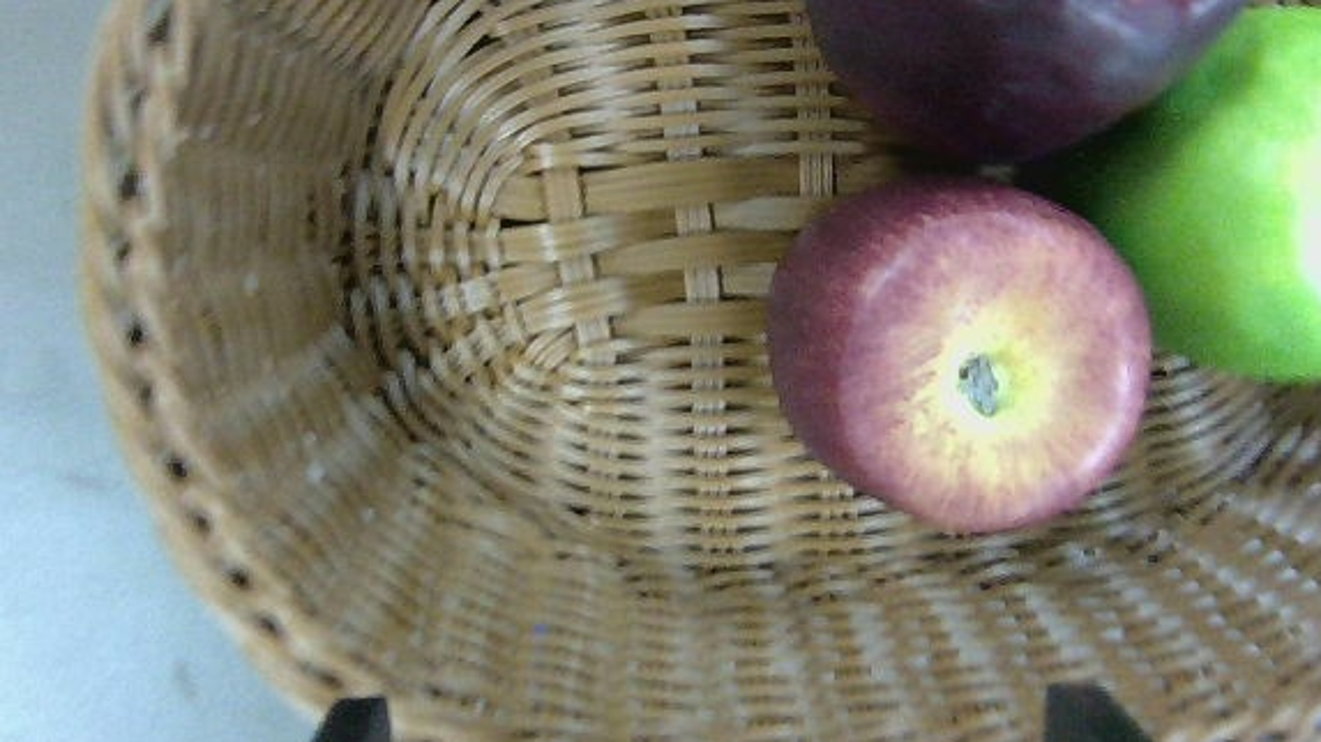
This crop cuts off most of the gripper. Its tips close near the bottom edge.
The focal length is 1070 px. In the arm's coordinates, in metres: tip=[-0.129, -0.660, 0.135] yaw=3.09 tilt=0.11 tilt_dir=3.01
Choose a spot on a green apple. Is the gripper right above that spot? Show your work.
Green apple: pixel (1223, 190)
Where the gripper would land: (633, 517)
Offset right in the picture ~ 0.108 m
Offset up in the picture ~ 0.080 m
Picture right, in the arm's axes = (cos(yaw), sin(yaw)) = (cos(3.09), sin(3.09)) = (-0.999, 0.052)
Picture up, in the arm's axes = (-sin(yaw), cos(yaw)) = (-0.052, -0.999)
Move = offset right * picture right + offset up * picture up = 0.108 * (-0.999, 0.052) + 0.080 * (-0.052, -0.999) = (-0.112, -0.074) m
Goal = tip + move = (-0.129, -0.660) + (-0.112, -0.074) = (-0.241, -0.734) m
Length of the move = sqrt((-0.112)**2 + (-0.074)**2) = 0.134 m
Lined up (within 0.02 m)? 0.134 >= 0.02, so no
